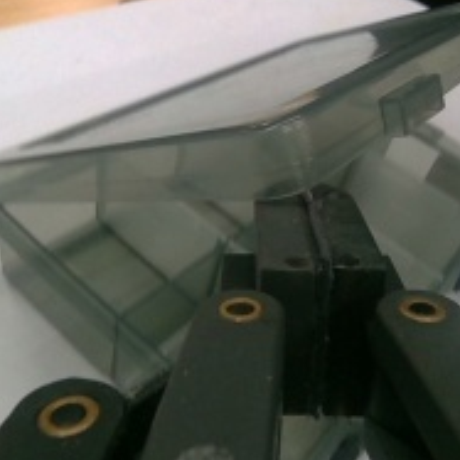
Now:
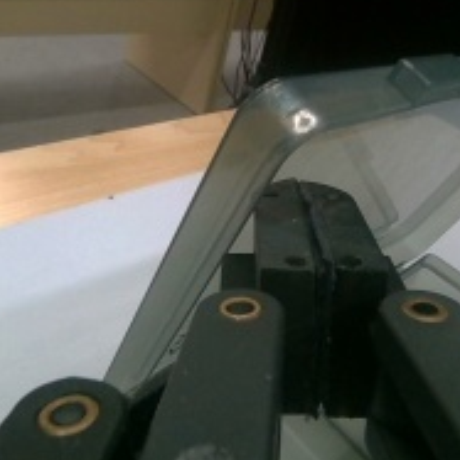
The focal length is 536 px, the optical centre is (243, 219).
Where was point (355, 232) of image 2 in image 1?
on the gripper
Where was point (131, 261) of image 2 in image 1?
[14, 86]
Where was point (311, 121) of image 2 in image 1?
moved
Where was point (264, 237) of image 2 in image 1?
on the gripper
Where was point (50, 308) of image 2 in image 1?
out of view
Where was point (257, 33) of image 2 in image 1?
out of view
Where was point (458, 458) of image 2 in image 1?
on the gripper
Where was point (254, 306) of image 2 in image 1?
on the gripper
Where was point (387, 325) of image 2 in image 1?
on the gripper
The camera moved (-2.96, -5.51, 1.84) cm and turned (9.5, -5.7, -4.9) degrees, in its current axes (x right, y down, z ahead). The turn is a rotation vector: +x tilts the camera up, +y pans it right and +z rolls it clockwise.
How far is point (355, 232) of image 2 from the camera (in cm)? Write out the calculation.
Same point in image 1: it moves with the camera, so can't triangulate
Depth ≈ 8.7 cm
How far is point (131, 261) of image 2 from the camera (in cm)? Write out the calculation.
Same point in image 1: (14, 86)
Lens distortion: small
Without the rotation = (14, 86) rotated by (-9.5, 5.7, 4.9) degrees = (88, 165)
Parallax in y = 165 − 261 = -96 px
Pixels from centre = 165 − 219 = -54 px
Depth = (focal length × move down − pixels from centre × move ahead) ÷ parallax = (536 × (-5.51) − (-54) × 1.84) ÷ (-96) = (-2953.36 − (-99.36)) ÷ (-96) = -2854 ÷ (-96) = 29.7 cm
